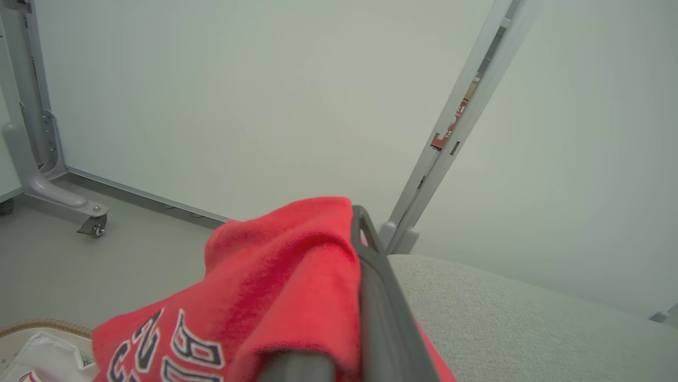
- Pick the nearer of pixel 365,119 and pixel 147,170.
= pixel 365,119
- So how far away from us is pixel 465,361 in this picture? I need it in centimeters. Round it. Digits only.
= 29
- So how far away from us is pixel 589,335 in this picture? I need it in centimeters. Round it. Digits only.
= 36
- Estimate, in the real 3D scene, the distance from pixel 589,335 to pixel 465,361. I need it in centimeters. Round it. Digits only.
= 24
- From where this photo was taken, how far away is pixel 302,188? I need it in centimeters. Round it. Digits only.
= 69
